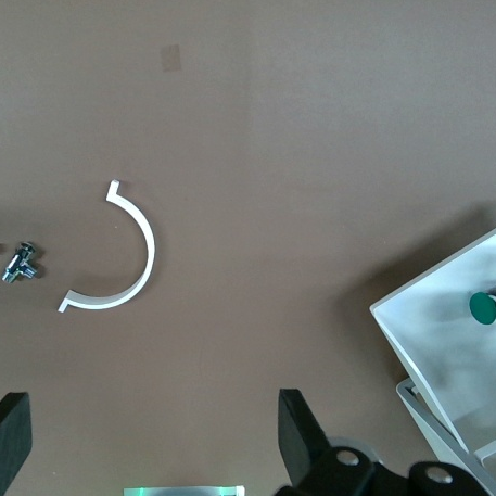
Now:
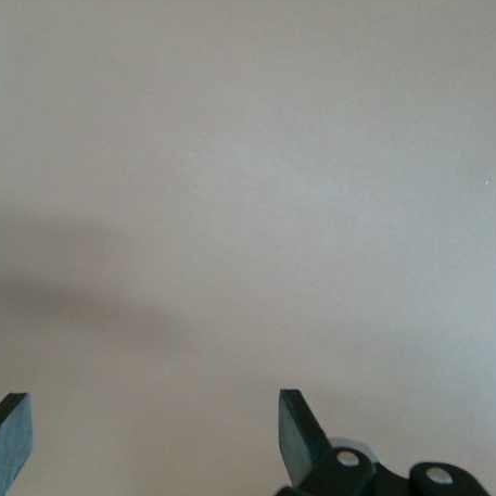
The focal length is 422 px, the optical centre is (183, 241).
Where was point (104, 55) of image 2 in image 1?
[295, 63]
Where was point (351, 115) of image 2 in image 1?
[469, 37]
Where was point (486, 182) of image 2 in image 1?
out of view
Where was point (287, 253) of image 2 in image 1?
[445, 146]
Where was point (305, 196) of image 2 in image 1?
[448, 105]
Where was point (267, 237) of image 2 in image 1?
[429, 140]
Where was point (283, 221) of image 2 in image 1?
[437, 127]
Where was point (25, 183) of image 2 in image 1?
[269, 160]
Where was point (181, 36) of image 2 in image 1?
[340, 31]
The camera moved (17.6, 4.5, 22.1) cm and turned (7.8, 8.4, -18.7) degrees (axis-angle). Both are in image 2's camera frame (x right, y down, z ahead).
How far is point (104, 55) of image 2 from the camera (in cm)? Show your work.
In image 1: (295, 63)
Lens distortion: small
With the camera's turn undone = (295, 63) rotated by (-7.8, -8.4, 18.7) degrees = (267, 163)
Parallax in x = 267 - 104 = 163 px
Pixels from centre = 267 - 183 = 84 px
Depth = (focal length * move right - pixels from centre * move ahead) / parallax = (422 * 17.6 - 84 * 22.1) / 163 = (7427.2 - 1856.4) / 163 = 5570.8 / 163 = 34.2 cm
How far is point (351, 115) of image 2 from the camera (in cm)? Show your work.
In image 1: (469, 37)
Lens distortion: small
With the camera's turn undone = (469, 37) rotated by (-7.8, -8.4, 18.7) degrees = (413, 196)
Parallax in y = 196 - 115 = 81 px
Pixels from centre = 196 - 241 = -45 px
Depth = (focal length * move down - pixels from centre * move ahead) / parallax = (422 * 4.5 - (-45) * 22.1) / 81 = (1899 - (-994.5)) / 81 = 2893.5 / 81 = 35.7 cm
